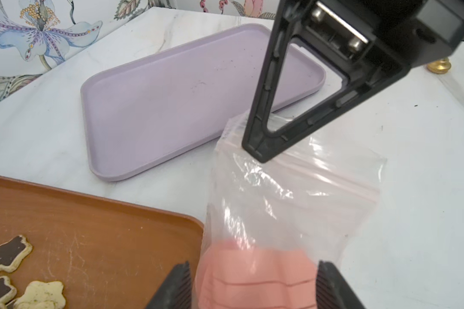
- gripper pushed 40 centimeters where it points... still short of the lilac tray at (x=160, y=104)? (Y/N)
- N
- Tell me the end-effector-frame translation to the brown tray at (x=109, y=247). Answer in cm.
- 12.5 centimeters to the left, 11.7 centimeters down, 11.1 centimeters forward
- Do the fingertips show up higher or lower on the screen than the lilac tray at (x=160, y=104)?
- lower
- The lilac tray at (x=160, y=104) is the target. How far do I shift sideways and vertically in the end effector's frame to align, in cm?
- 12.6 centimeters to the left, 7.3 centimeters down
